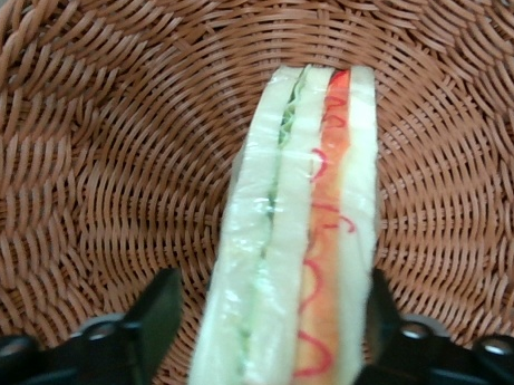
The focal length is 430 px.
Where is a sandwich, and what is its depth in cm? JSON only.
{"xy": [271, 306], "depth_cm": 12.2}
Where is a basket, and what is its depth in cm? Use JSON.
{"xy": [114, 97], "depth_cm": 21.9}
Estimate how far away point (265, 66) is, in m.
0.217
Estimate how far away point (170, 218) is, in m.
0.225
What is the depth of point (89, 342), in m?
0.107
